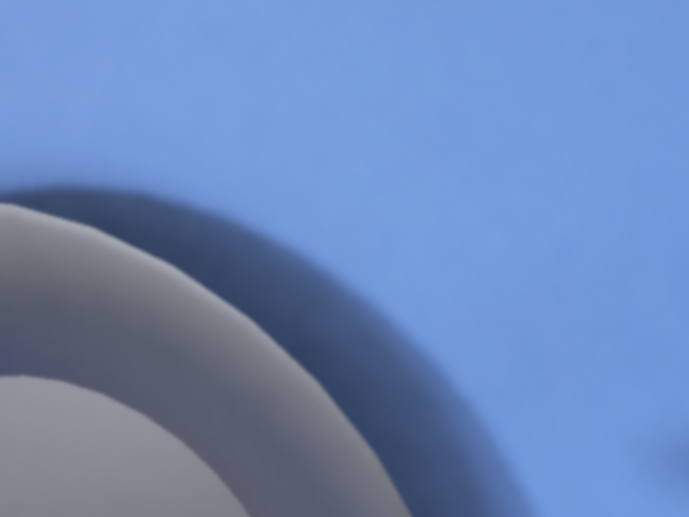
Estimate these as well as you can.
How far does the camera sit from the plate at (65,461) in millimetres? Number only. Answer: 246
Are the camera and the spot at (75,320) separated by more than 400 mm? Answer yes or no. Answer: no
Give me the range from the camera to the spot at (192,215). (Unit: millimetres) Number only. Answer: 222
